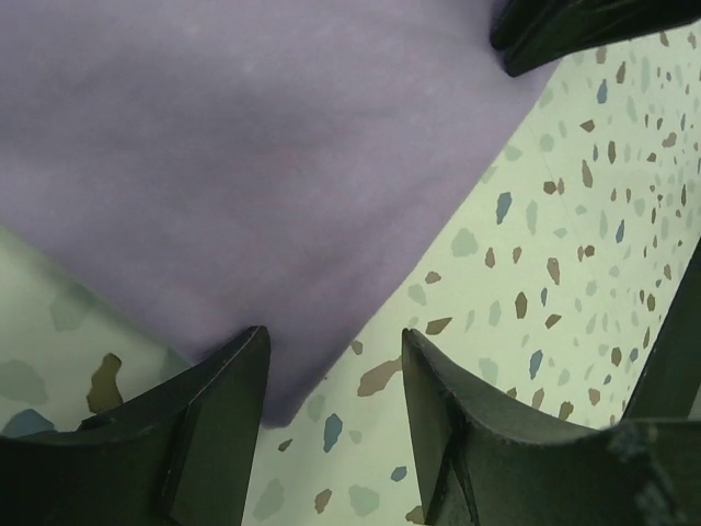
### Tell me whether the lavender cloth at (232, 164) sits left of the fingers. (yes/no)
yes

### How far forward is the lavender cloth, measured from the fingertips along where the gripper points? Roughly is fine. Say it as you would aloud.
four centimetres

